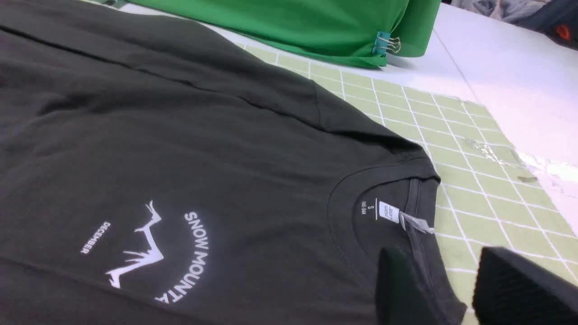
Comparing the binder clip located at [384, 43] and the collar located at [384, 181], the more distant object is the binder clip.
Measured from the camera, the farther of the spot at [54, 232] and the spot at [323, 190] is the spot at [323, 190].
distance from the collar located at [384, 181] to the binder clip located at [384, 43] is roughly thirteen inches
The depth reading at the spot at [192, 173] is fourteen inches.
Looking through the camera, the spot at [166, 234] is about eleven inches away.
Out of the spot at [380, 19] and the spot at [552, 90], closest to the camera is the spot at [380, 19].
